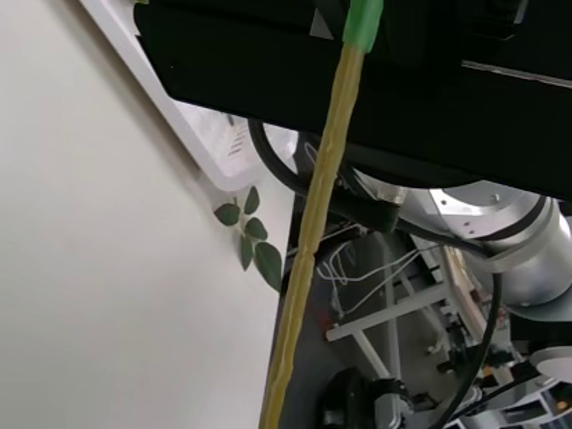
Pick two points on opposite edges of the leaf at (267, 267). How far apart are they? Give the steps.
Actual span ≈ 5.6 cm
Edge pixels: (267, 242), (267, 283)
Apparent span = 283 - 242 = 41 px
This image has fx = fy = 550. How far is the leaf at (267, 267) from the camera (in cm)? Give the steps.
Distance = focal length * actual span / apparent span = 550 * 5.6 / 41 = 75.1 cm
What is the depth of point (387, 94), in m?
0.105
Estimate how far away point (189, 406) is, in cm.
45.9
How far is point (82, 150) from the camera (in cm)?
49.4
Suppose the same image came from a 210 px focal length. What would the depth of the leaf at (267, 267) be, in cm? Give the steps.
Distance = focal length * actual span / apparent span = 210 * 5.6 / 41 = 28.7 cm
